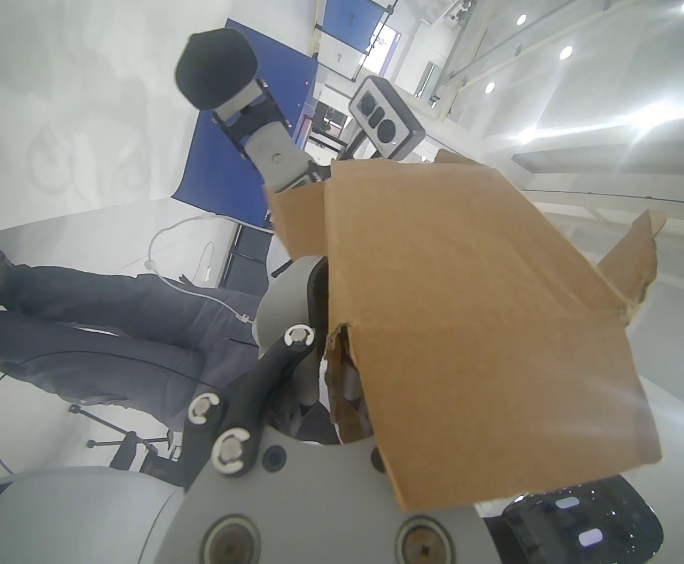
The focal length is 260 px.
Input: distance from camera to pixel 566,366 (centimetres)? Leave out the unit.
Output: 7
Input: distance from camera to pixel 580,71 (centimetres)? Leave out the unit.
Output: 338
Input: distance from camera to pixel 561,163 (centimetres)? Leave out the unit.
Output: 427
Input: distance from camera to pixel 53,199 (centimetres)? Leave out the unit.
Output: 24
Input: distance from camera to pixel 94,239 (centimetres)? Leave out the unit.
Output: 128
